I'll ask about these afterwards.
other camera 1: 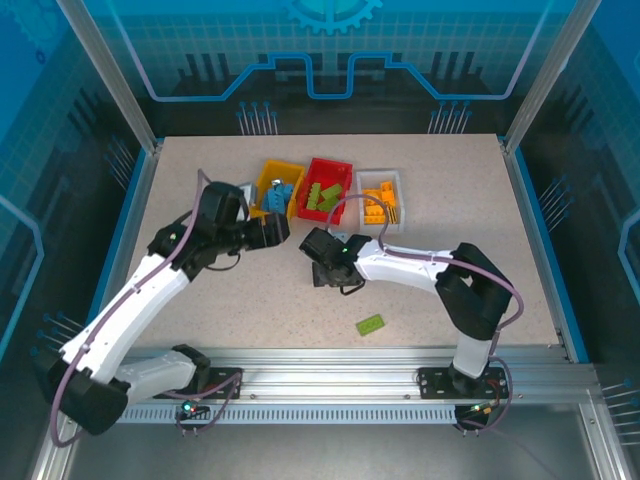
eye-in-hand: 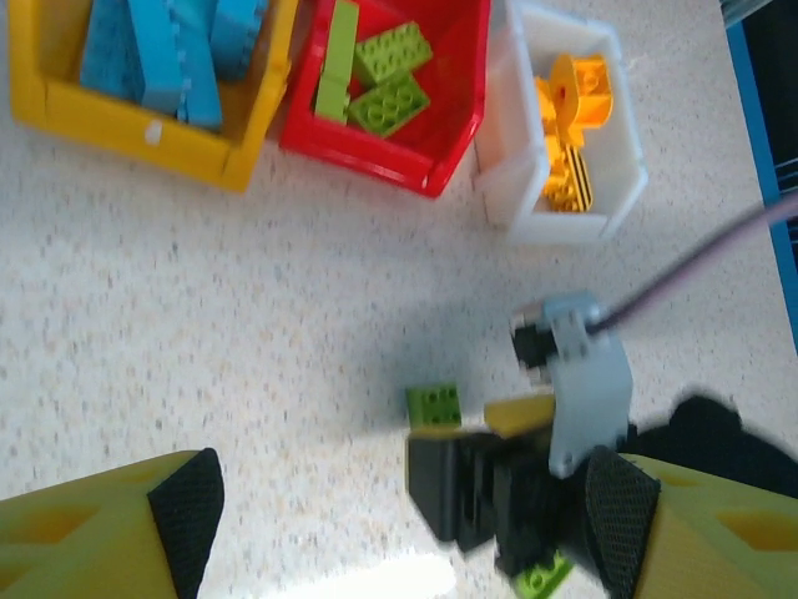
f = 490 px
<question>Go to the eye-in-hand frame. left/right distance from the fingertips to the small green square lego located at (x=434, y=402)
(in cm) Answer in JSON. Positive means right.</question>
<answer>{"right_cm": 2.0}</answer>
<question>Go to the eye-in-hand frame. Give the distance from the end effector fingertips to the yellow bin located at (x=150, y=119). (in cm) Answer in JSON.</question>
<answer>{"value_cm": 25.3}</answer>
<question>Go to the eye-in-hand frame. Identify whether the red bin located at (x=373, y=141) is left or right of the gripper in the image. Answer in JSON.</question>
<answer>{"value": "left"}</answer>
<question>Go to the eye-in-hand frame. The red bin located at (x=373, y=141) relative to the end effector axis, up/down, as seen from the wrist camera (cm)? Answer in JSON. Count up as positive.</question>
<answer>{"up_cm": 1.9}</answer>
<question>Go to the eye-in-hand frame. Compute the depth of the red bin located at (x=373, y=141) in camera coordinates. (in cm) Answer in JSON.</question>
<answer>{"value_cm": 32.2}</answer>
